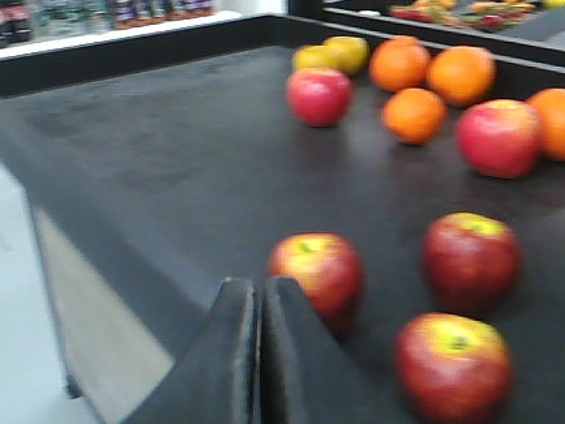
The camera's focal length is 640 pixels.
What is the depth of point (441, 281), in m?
0.533
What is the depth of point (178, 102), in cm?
113.8
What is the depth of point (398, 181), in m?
0.801
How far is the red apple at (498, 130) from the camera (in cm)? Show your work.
Physical span ≈ 9.3 cm
Edges: (498, 99), (498, 176)
Span in pixels = 176 − 99 = 77 px
Depth = focal length × physical span / span in pixels = 640 × 9.3 / 77 = 77.3 cm
